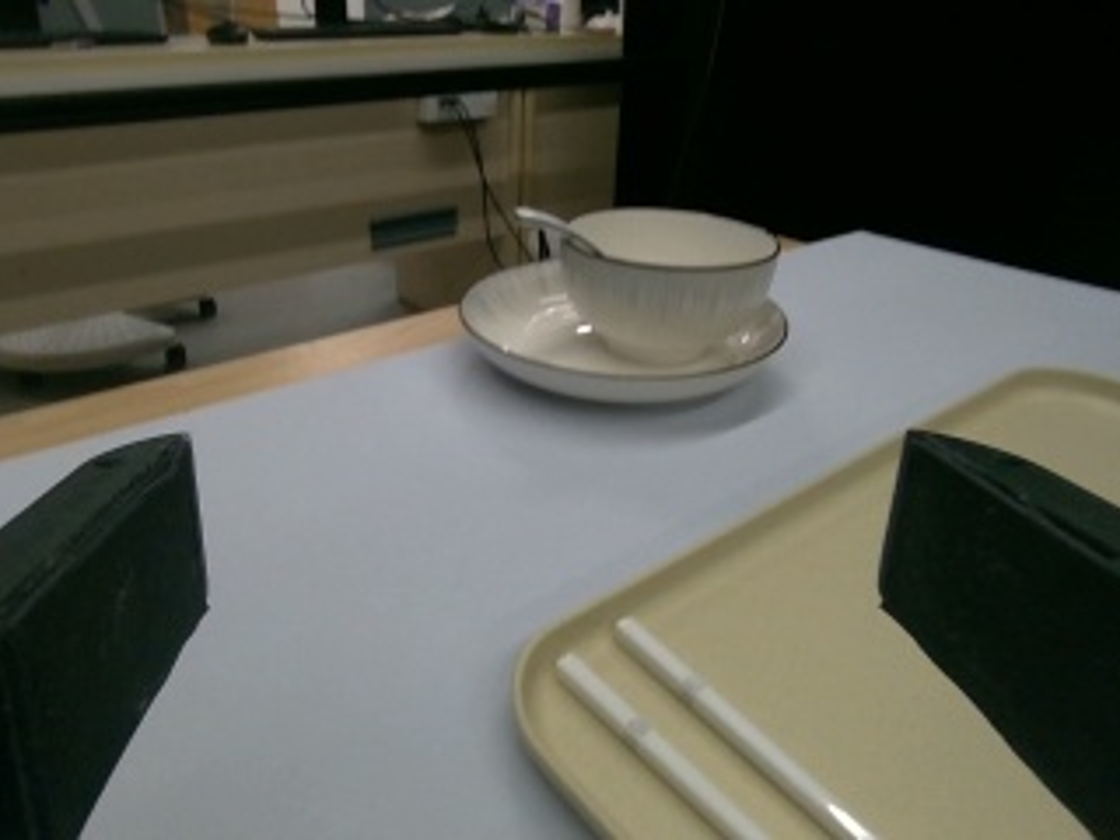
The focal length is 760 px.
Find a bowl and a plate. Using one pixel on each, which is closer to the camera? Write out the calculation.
Bowl: pixel (666, 292), depth ≈ 36.4 cm
Plate: pixel (533, 337), depth ≈ 45.0 cm
Depths: 36.4 < 45.0
Closer to the camera: bowl
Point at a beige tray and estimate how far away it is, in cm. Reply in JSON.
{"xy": [761, 603], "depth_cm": 25.8}
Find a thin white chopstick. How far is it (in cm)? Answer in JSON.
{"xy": [656, 656], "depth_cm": 23.2}
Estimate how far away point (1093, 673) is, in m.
0.07
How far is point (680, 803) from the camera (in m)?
0.19
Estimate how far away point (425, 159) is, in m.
1.53
